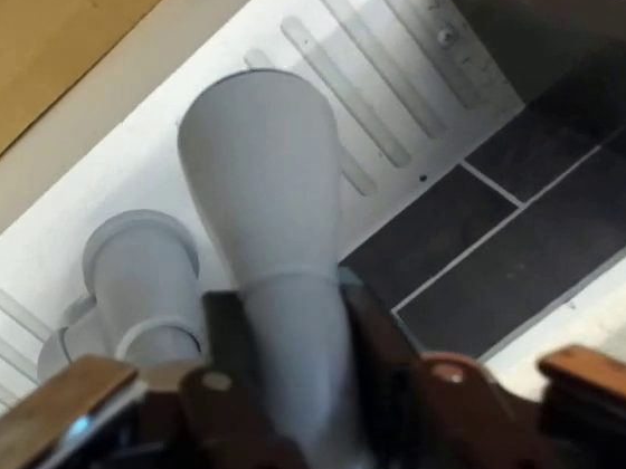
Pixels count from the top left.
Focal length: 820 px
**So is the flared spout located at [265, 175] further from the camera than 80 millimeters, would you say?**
Yep.

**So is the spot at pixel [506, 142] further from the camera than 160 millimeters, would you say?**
Yep.

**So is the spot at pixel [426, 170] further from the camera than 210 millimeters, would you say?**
Yep.

